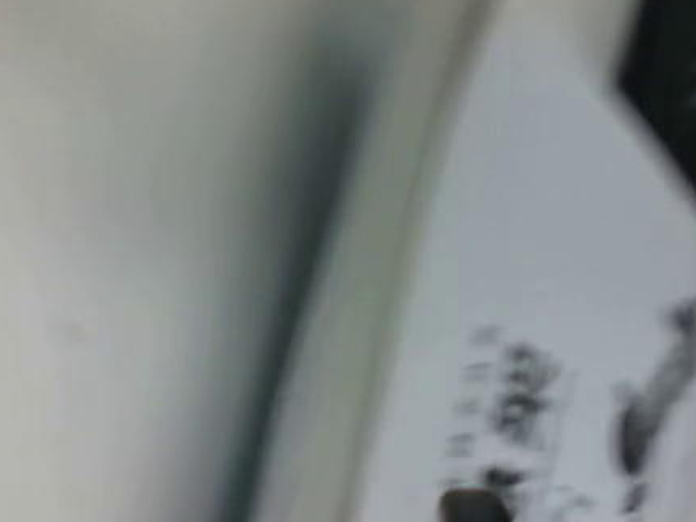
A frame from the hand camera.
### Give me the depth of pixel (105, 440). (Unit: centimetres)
Looks like 19.7 cm.

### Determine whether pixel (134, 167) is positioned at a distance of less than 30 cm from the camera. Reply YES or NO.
YES.

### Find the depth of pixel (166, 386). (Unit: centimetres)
Roughly 20.9 cm.

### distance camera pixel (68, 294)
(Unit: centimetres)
Close to 18.9 cm.

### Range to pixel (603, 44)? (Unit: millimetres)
Roughly 352 mm.

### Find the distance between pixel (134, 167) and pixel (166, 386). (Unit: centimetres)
Somewhere around 4.7 cm.

